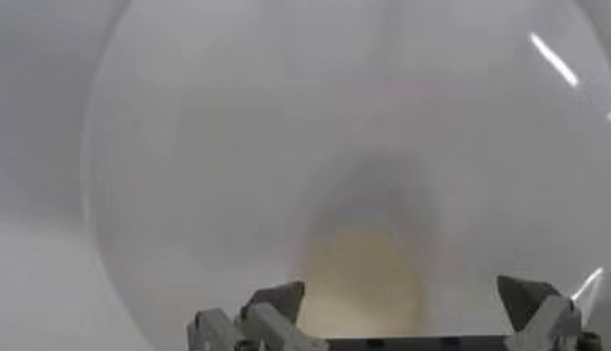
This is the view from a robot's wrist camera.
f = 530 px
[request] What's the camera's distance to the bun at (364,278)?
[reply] 31.5 cm
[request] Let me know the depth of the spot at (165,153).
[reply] 31.2 cm
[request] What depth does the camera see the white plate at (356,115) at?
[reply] 32.0 cm
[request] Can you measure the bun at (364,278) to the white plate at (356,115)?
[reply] 9.8 cm
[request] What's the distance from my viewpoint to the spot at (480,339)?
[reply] 13.1 cm
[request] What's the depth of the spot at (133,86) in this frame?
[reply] 30.5 cm
